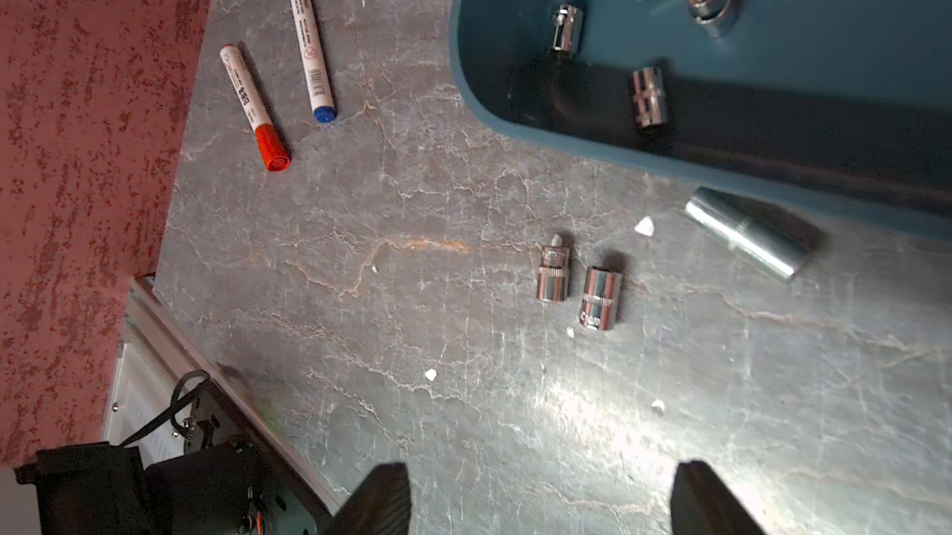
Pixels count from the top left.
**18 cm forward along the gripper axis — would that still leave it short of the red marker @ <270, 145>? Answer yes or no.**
Yes

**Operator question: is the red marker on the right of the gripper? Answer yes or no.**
No

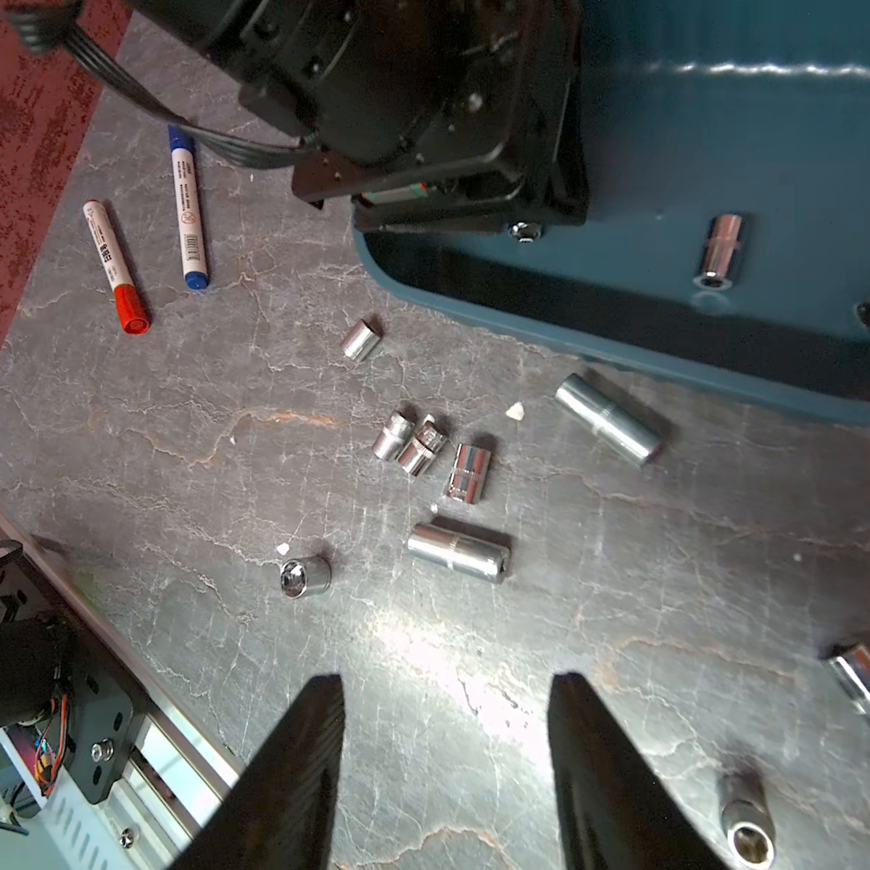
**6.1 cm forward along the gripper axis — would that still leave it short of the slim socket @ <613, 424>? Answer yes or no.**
Yes

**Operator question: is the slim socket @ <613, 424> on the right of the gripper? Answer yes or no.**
Yes

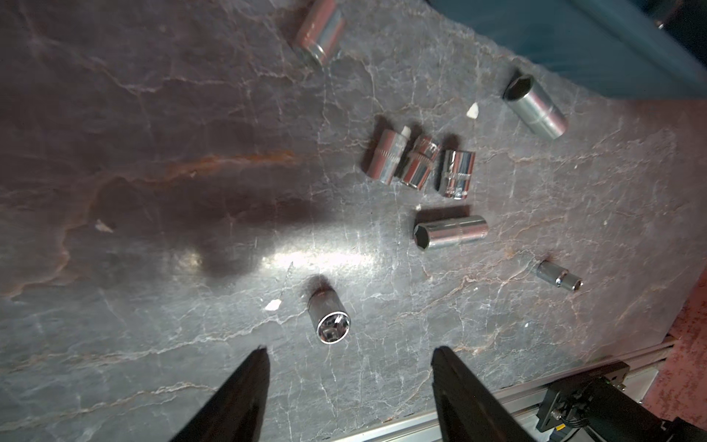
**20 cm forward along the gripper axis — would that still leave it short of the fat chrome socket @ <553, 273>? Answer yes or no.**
No

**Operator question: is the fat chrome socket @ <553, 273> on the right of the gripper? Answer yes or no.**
Yes

